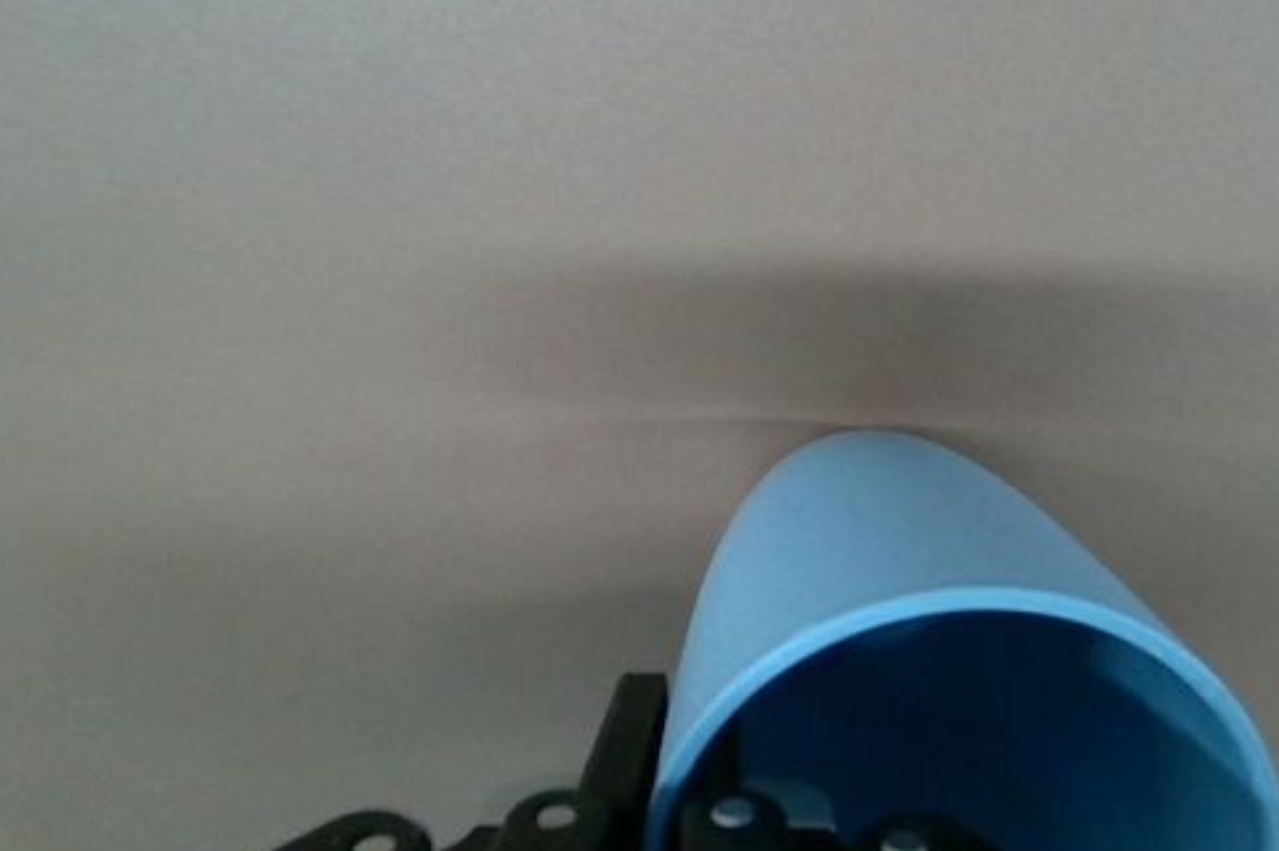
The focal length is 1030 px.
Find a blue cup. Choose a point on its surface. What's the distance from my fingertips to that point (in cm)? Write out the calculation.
Where the fingertips would meet: at (672, 736), depth ≈ 16.4 cm
Blue cup: at (908, 642), depth ≈ 21.9 cm
Ahead = object depth - fingertip depth = 21.9 - 16.4 = 5.5 cm
Right of the fingertips ≈ 4.7 cm
Down from the fingertips ≈ 0.1 cm
Total distance = √(ahead² + right² + down²) = √(5.5² + 4.7² + 0.1²) = 7.2 cm
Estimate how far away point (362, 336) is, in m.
0.203
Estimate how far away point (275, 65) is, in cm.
18.8
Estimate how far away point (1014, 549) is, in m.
0.139
